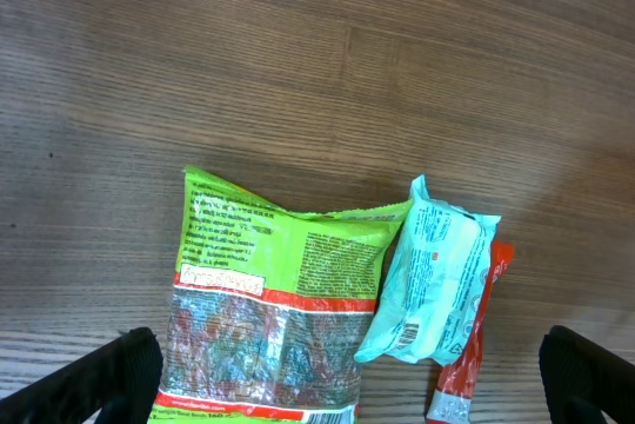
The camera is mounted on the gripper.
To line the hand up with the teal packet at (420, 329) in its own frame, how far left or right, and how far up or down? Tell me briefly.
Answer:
It's 1.7 inches right and 4.1 inches down.
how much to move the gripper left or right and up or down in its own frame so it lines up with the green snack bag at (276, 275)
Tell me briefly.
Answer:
It's 1.8 inches left and 2.4 inches down.
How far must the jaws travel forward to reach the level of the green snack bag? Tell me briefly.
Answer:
About 4.7 inches.
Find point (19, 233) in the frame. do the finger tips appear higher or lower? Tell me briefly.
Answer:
In the frame, the finger tips appear lower than point (19, 233).
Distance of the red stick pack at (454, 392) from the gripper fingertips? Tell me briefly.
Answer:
The gap is 8.9 inches.
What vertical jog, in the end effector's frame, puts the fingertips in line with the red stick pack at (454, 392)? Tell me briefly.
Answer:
Shift 6.8 inches down.
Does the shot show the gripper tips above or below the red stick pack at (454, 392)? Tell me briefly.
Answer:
The gripper tips appear above the red stick pack at (454, 392) in the shot.
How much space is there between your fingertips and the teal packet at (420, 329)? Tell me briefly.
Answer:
6.5 inches.
